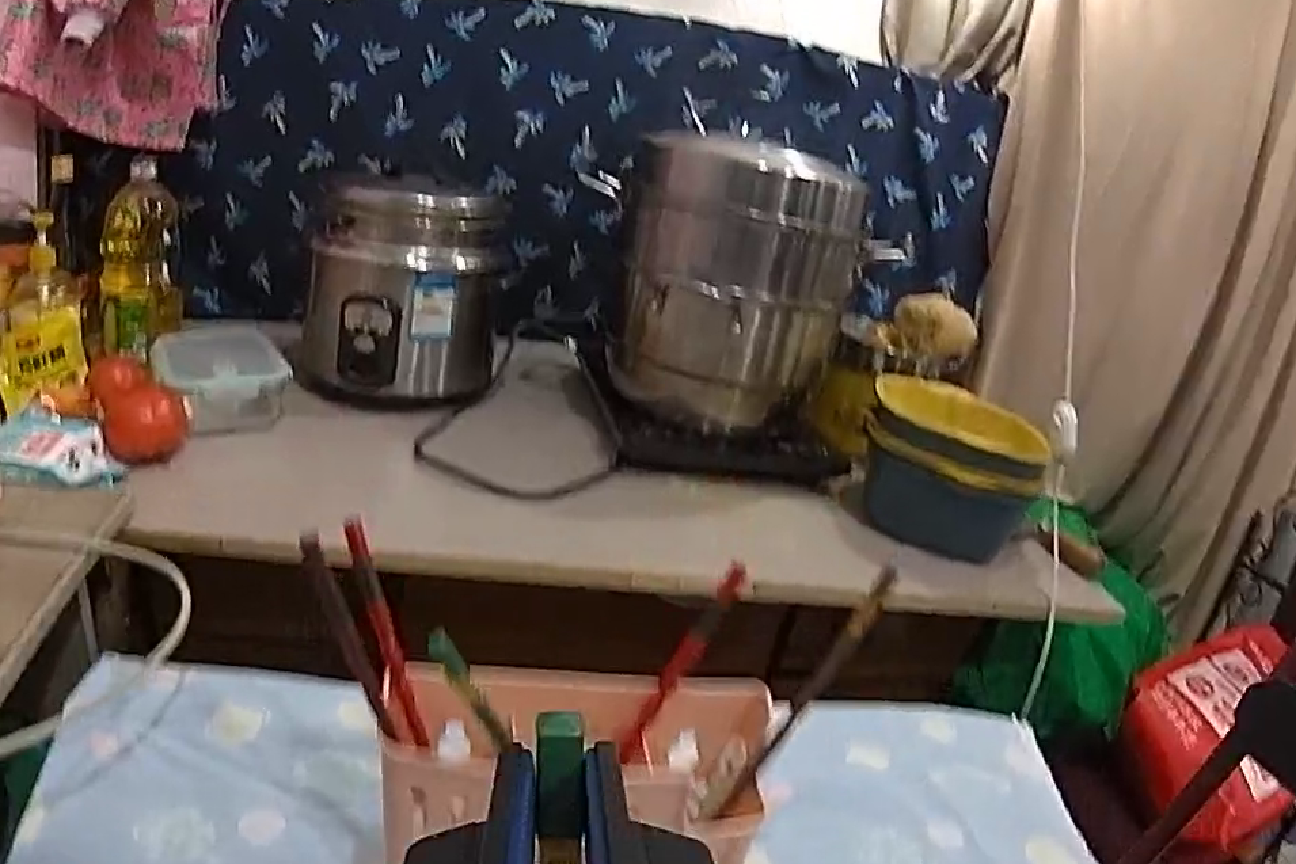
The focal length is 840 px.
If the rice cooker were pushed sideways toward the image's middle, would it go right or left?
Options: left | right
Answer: right
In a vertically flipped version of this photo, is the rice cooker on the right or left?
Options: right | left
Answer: left
